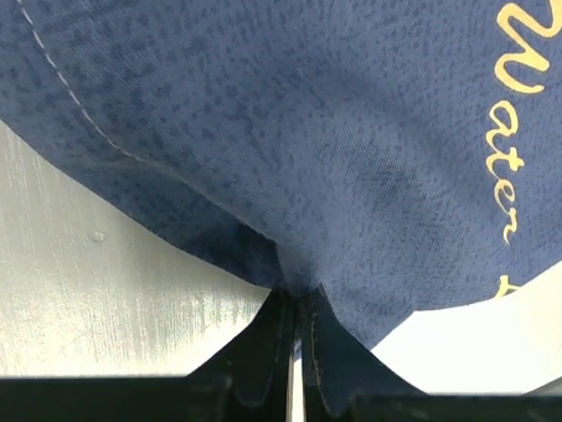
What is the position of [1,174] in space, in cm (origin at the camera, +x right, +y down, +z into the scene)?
(-5.3, -0.7, 9.3)

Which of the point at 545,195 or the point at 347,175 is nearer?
the point at 347,175

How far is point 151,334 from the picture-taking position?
5.12 inches

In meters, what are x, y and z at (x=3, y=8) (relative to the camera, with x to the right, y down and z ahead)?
(-0.045, -0.033, 0.081)

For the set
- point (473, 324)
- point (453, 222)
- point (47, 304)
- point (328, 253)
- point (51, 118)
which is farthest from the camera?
point (473, 324)

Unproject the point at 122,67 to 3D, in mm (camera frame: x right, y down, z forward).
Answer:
(-30, -27, 93)

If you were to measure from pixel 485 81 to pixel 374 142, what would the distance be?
1.58 inches

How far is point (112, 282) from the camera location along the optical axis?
11.6cm

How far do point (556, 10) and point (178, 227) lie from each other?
0.12 metres

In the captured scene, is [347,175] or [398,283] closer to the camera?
[347,175]

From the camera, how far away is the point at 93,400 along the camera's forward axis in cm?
3.3

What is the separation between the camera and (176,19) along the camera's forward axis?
9.4cm

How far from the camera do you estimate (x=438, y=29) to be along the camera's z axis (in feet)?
0.40

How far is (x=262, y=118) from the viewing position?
110 mm

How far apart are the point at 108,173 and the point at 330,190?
0.179 feet

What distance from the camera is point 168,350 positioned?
13.6 cm

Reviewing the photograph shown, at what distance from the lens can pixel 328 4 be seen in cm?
10.5

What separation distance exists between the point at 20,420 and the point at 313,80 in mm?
96

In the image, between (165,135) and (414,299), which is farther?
(414,299)

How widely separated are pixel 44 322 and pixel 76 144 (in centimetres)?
4.6

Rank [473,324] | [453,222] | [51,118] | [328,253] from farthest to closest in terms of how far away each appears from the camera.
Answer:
1. [473,324]
2. [453,222]
3. [328,253]
4. [51,118]

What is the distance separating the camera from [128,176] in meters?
0.10

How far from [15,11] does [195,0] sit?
31mm
